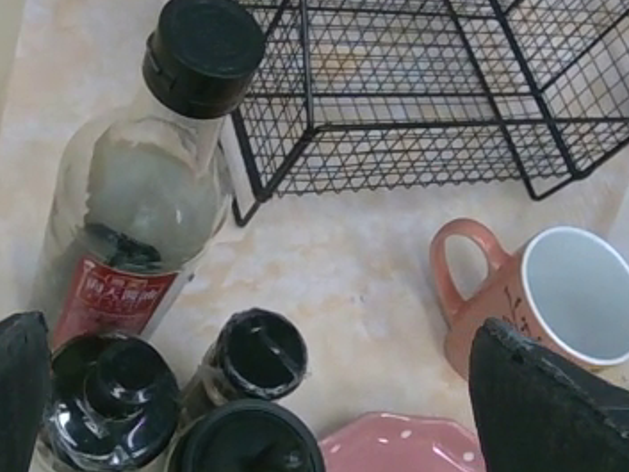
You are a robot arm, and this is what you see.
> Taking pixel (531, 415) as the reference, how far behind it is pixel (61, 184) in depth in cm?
16.2 cm.
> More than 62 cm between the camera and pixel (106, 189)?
No.
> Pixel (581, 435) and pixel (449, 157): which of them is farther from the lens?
Pixel (449, 157).
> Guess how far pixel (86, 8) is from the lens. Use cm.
51.4 cm.
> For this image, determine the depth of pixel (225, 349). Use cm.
33.0 cm.
